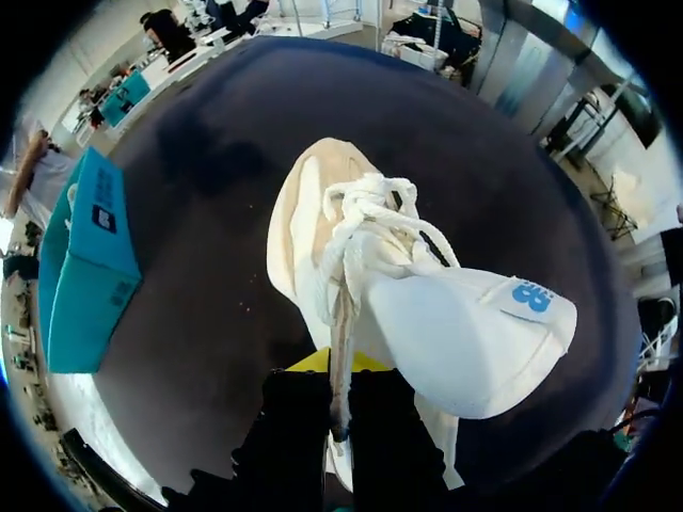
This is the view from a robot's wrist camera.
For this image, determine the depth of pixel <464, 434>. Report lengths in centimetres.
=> Roughly 16.4 centimetres from the viewpoint.
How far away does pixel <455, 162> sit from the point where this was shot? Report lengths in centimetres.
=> Maybe 25.0 centimetres.
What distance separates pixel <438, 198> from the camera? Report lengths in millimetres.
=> About 237 millimetres from the camera.
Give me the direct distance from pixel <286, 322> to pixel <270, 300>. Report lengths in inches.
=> 1.1 inches or so.
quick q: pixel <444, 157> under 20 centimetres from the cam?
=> No.
